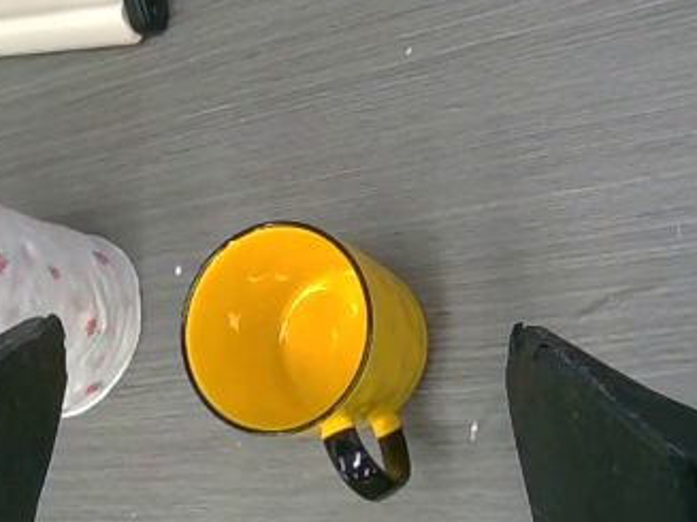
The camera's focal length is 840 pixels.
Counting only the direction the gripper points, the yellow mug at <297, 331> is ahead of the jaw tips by 0.153 metres.
